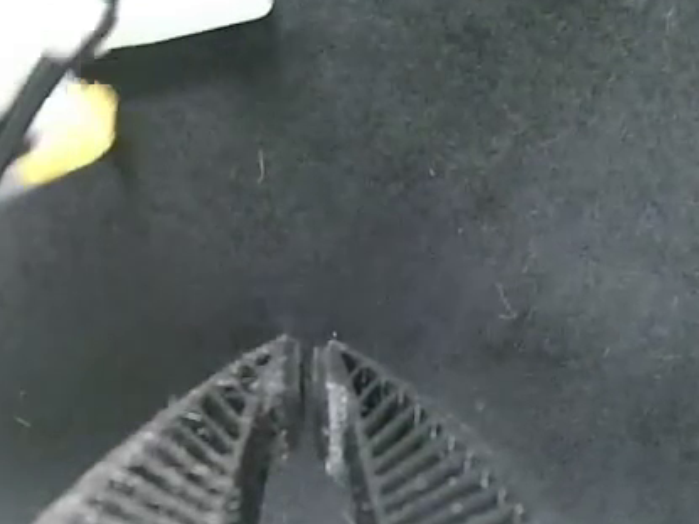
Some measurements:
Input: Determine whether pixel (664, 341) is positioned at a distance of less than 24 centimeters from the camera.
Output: yes
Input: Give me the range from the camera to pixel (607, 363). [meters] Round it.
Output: 0.19 meters
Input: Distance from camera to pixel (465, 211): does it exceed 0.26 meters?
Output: no
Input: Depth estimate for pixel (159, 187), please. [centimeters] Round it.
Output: 19 centimeters
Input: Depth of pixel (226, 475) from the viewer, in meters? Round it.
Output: 0.10 meters
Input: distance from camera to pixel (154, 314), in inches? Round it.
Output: 8 inches
